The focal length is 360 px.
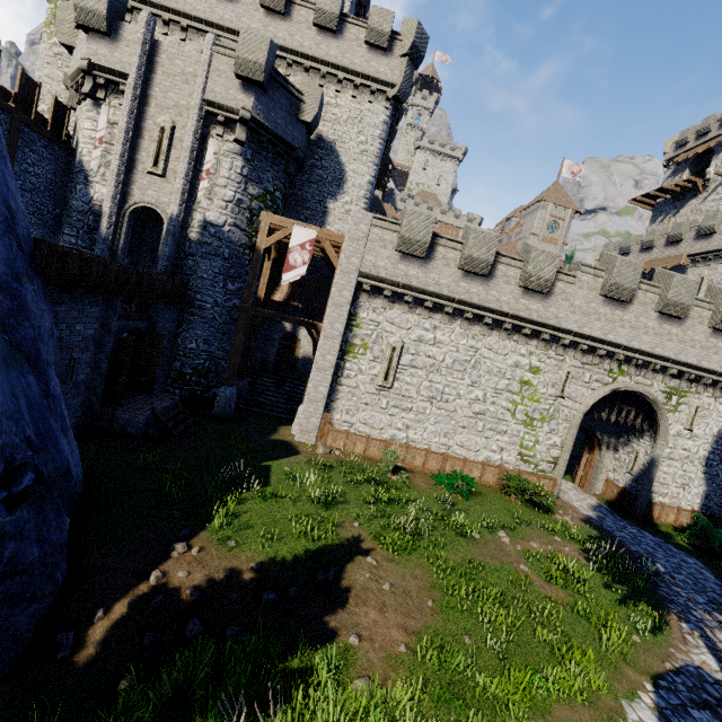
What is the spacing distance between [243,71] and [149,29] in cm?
460

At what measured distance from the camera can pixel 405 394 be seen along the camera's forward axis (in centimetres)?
1748

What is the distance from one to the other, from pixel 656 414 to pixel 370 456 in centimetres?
1497

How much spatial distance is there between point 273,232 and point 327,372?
7834mm

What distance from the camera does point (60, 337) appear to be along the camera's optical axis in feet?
33.8

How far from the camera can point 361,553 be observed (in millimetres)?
9766

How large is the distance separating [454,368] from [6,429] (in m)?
15.6

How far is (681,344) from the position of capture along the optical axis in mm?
17828

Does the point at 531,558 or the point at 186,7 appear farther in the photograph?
the point at 186,7

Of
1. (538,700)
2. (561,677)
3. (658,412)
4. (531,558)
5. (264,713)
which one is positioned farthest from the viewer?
(658,412)

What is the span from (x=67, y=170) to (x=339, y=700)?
23.7 metres

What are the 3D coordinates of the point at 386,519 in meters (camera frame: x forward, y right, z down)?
(11.91, 0.84, 5.23)

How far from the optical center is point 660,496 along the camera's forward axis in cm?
1920

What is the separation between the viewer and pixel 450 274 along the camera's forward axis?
54.3 feet

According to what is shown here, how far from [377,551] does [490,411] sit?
1022 centimetres

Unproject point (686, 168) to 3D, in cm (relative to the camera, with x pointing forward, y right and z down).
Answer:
(4281, 3860, -2281)

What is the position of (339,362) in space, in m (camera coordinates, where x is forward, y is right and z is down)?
(17.05, -1.04, 0.08)

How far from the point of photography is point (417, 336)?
56.5 feet

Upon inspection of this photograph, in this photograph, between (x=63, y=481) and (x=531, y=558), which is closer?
(x=63, y=481)

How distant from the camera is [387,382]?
56.5 feet

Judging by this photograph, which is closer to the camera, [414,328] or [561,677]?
[561,677]

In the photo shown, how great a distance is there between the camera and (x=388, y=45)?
2102 cm

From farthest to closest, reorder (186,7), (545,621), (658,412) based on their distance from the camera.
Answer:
(186,7)
(658,412)
(545,621)
